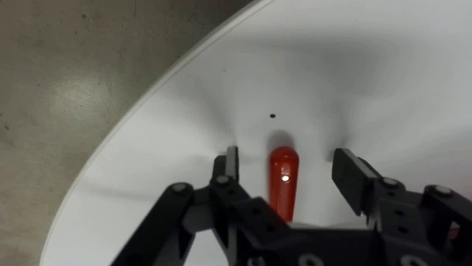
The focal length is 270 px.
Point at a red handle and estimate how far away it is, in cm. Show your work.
Position in the image: (283, 184)
Endpoints: (268, 182), (297, 184)
Span in the image = √((297 − 268)² + (184 − 182)²) = 29 px
Physical span ≈ 1.7 cm
Depth = focal length × physical span / span in the image = 270 × 1.7 / 29 = 15.8 cm
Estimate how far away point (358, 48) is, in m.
0.136
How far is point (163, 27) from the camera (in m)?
0.851
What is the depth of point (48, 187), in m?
1.168
